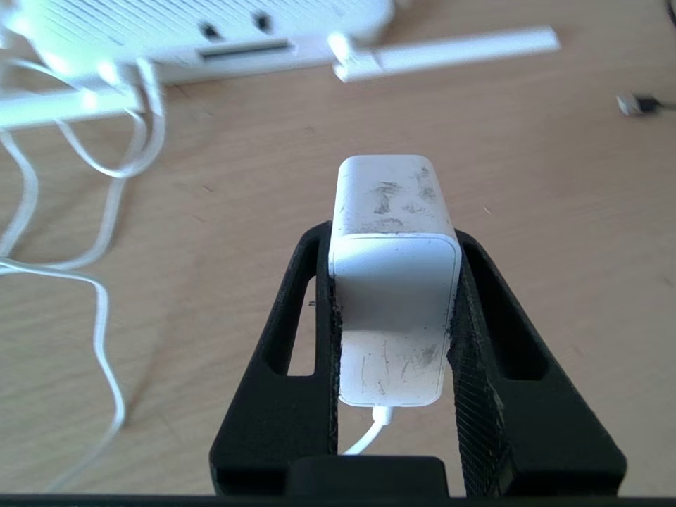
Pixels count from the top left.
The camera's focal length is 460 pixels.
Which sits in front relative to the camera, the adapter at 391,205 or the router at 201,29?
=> adapter
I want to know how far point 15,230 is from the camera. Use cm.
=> 24.9
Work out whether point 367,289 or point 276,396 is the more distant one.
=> point 367,289
